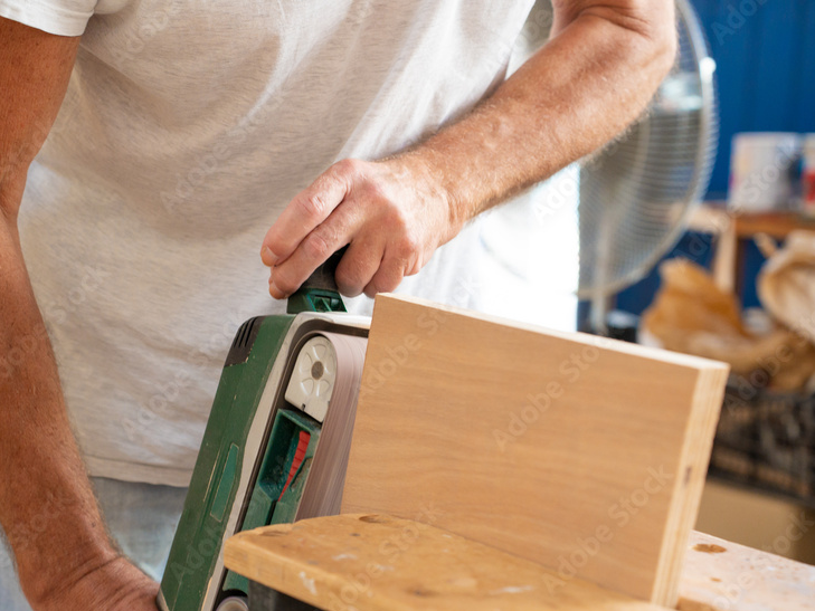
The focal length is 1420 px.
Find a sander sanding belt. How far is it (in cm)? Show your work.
Location: (334, 431)
Endpoints: (319, 516), (352, 337)
Apparent span = √((352 − 319)² + (516 − 337)²) = 182 px
Real span ≈ 12.4 cm
Distance from the camera = focal length × real span / apparent span = 1420 × 12.4 / 182 = 96.7 cm
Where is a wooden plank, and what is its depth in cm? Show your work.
Location: (536, 440)
Endpoints: (361, 390), (700, 490)
Apparent span = √((700 − 361)² + (490 − 390)²) = 353 px
Real span ≈ 20.7 cm
Distance from the camera = focal length × real span / apparent span = 1420 × 20.7 / 353 = 83.3 cm
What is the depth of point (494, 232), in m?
1.356
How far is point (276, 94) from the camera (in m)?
1.139
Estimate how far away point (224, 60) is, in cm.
109.5
